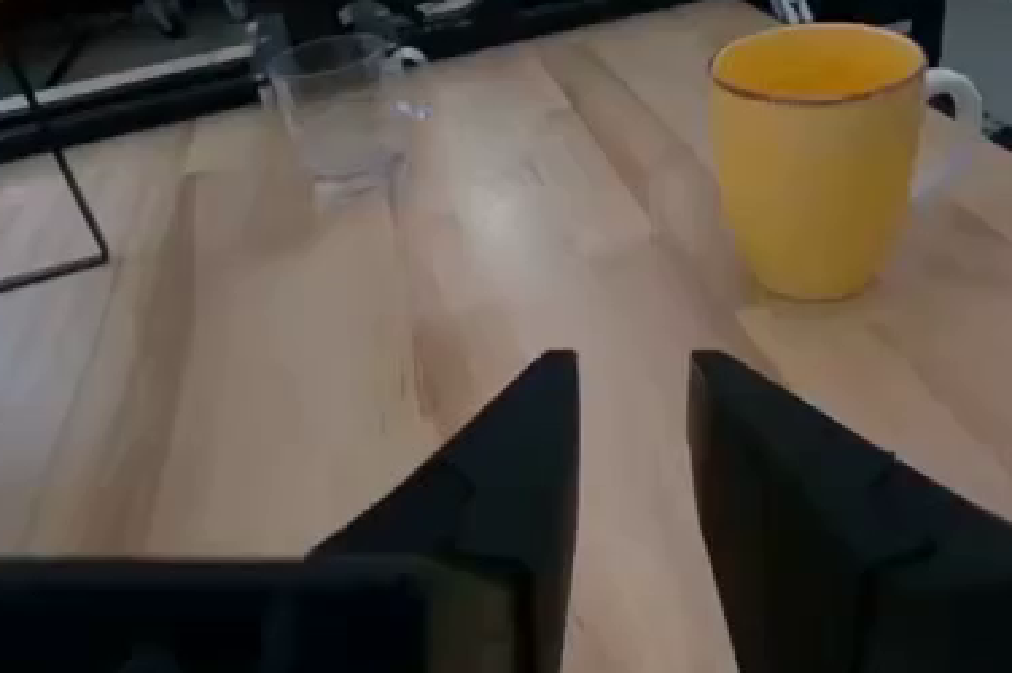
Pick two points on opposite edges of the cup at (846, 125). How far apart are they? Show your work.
True span ≈ 12.1 cm
Edge pixels: (846, 25), (846, 294)
Span in the image = 294 - 25 = 269 px
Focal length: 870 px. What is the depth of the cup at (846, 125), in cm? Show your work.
Depth = focal length * true span / span in the image = 870 * 12.1 / 269 = 39.1 cm
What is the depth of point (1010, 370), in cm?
34.2
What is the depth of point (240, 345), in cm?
42.9
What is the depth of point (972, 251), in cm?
41.2
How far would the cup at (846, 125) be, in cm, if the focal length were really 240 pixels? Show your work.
Depth = focal length * true span / span in the image = 240 * 12.1 / 269 = 10.8 cm
